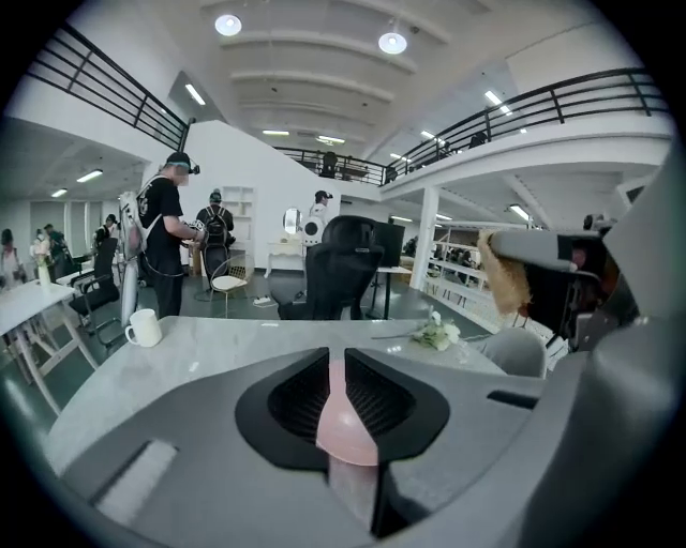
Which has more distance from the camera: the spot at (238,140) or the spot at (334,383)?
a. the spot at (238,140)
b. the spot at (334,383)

a. the spot at (238,140)

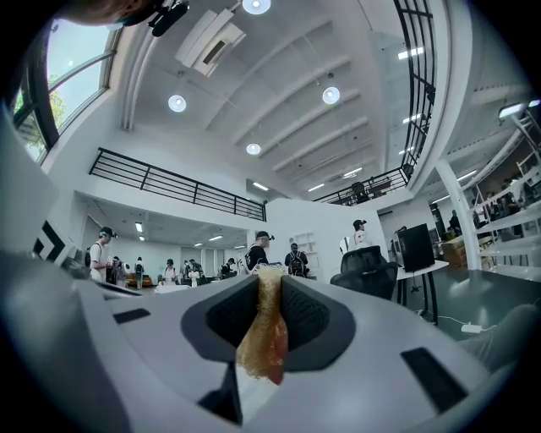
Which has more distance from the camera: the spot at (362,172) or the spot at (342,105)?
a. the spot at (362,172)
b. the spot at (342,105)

a. the spot at (362,172)

